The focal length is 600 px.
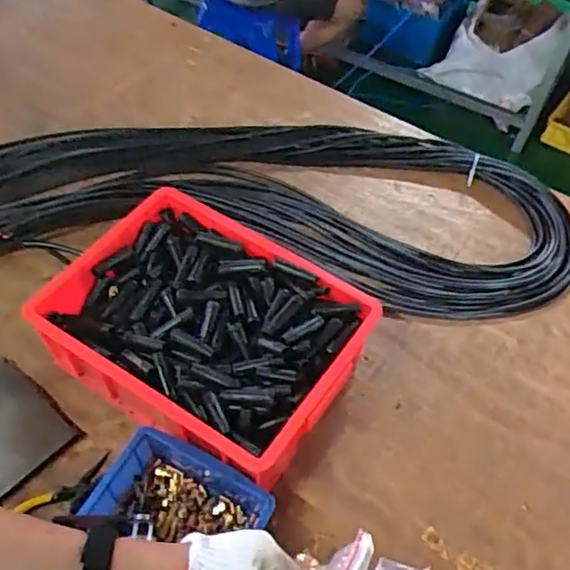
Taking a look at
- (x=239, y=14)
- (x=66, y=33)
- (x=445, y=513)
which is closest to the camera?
(x=445, y=513)

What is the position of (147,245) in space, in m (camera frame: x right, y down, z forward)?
(-0.214, -0.061, 0.933)

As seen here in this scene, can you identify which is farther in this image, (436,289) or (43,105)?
(43,105)

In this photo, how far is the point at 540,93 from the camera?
2.47m

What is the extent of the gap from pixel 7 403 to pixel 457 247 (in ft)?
2.67

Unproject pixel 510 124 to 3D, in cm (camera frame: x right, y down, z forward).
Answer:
(91.6, -65.2, 243.7)

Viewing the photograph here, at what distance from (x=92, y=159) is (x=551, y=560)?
41.35 inches

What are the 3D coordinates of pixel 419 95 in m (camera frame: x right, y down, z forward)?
(0.553, -0.778, 2.454)

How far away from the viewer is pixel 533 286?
1058 mm

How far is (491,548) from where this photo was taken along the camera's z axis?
2.651ft

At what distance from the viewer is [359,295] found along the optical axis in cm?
86.4

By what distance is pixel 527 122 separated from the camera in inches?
96.32

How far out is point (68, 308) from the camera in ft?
2.84

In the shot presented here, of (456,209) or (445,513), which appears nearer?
(445,513)

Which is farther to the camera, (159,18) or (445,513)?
(159,18)

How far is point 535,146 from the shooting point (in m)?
2.46

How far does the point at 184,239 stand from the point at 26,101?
629 millimetres

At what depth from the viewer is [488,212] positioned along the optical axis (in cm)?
118.4

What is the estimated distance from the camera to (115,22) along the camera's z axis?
1452 mm

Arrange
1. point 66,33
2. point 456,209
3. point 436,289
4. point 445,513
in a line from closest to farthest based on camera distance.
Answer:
1. point 445,513
2. point 436,289
3. point 456,209
4. point 66,33

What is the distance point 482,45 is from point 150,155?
1.86 meters

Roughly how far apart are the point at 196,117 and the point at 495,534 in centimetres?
98.0

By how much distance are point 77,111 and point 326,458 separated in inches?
37.21
